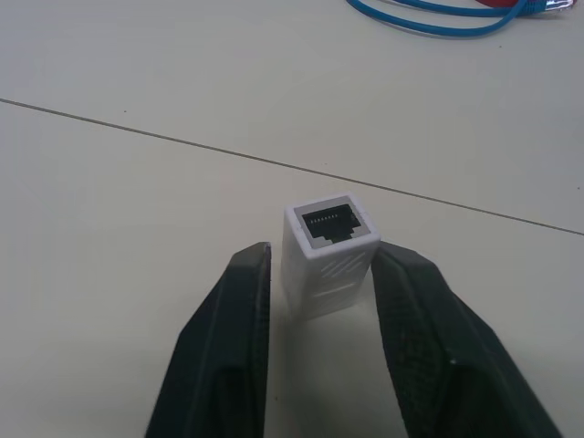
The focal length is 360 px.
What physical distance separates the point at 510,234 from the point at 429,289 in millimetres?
86

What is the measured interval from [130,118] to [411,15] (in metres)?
0.192

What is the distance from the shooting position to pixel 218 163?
14.6 cm

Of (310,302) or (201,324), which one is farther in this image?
(310,302)

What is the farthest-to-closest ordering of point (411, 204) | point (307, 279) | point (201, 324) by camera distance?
point (411, 204), point (307, 279), point (201, 324)

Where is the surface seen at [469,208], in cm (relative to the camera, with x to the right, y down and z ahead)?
(7.0, -0.5, 14.2)

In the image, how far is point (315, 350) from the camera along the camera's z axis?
0.325ft

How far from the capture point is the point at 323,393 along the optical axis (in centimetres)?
9.0

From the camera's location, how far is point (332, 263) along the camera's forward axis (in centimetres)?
9.1

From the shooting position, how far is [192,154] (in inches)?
5.84

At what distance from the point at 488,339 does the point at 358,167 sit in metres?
0.096

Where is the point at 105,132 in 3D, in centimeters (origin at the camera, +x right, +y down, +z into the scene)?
(-8.2, -3.9, 15.7)

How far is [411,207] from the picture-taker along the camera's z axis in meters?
0.137

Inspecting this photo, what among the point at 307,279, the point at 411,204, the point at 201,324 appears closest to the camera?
the point at 201,324

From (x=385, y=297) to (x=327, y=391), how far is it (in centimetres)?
2.9

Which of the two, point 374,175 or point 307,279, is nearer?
point 307,279

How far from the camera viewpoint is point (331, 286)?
0.333ft

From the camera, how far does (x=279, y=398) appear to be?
0.089m

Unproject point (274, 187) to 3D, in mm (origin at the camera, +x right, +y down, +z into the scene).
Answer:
(-7, -13, 141)

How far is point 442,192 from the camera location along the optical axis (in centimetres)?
14.3

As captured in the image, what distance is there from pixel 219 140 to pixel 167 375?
4.37 inches

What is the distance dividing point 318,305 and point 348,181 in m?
0.058

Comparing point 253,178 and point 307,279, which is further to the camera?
point 253,178
